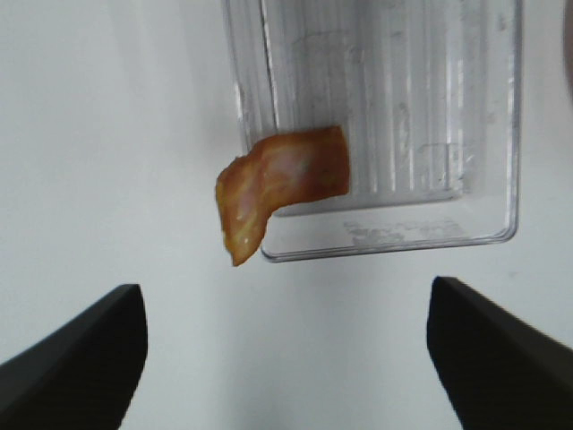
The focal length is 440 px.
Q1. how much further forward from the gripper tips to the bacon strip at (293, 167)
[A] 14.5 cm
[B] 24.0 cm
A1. [A] 14.5 cm

